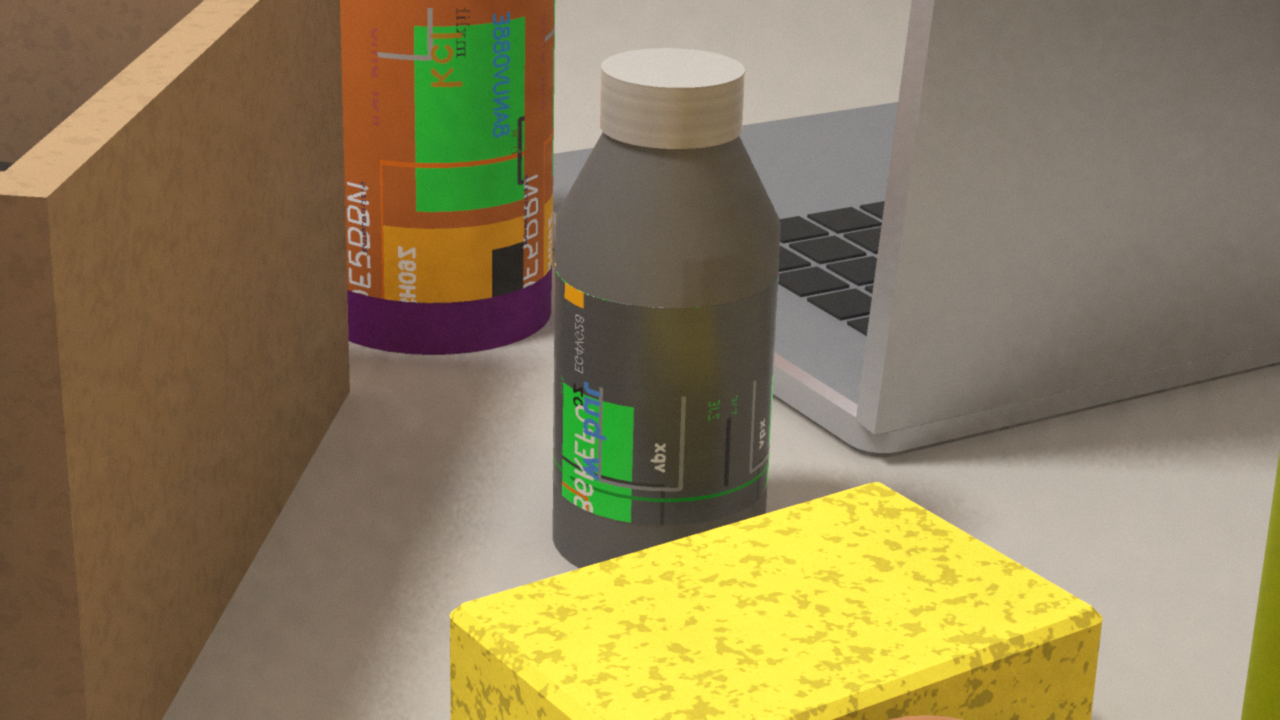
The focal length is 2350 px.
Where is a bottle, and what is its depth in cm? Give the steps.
Location: (663, 314)
Opposite edges: (555, 307), (776, 311)
Size in the image = √((776 − 555)² + (311 − 307)²) = 221 px
Actual size ≈ 4.7 cm
Distance from the camera = focal length × actual size / size in the image = 2350 × 4.7 / 221 = 50.0 cm
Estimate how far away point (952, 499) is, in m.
0.55
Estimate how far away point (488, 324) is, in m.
0.63
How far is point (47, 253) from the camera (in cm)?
37.7
